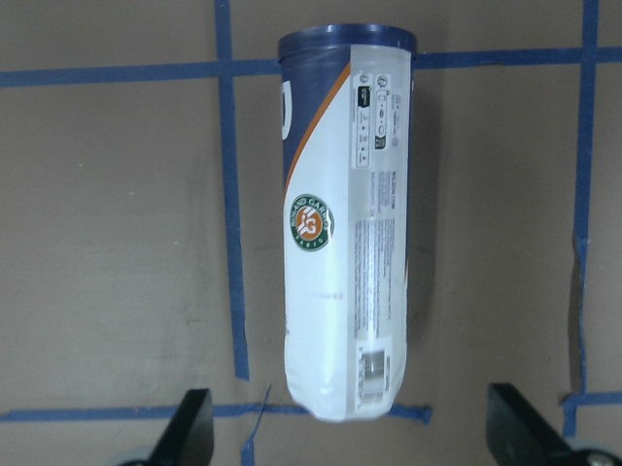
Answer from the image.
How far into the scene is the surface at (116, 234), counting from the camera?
The surface at (116, 234) has a depth from the camera of 0.311 metres.
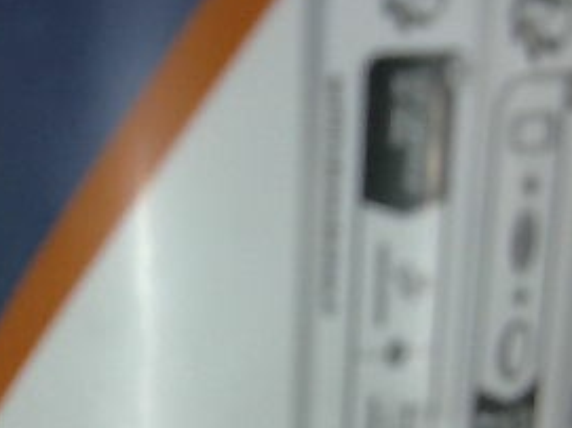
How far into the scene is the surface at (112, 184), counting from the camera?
The surface at (112, 184) has a depth from the camera of 0.065 metres.
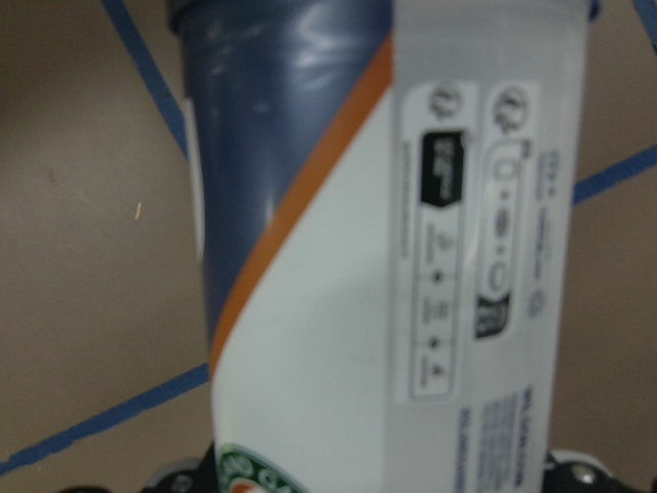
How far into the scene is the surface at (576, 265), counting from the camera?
The surface at (576, 265) has a depth from the camera of 0.247 metres.
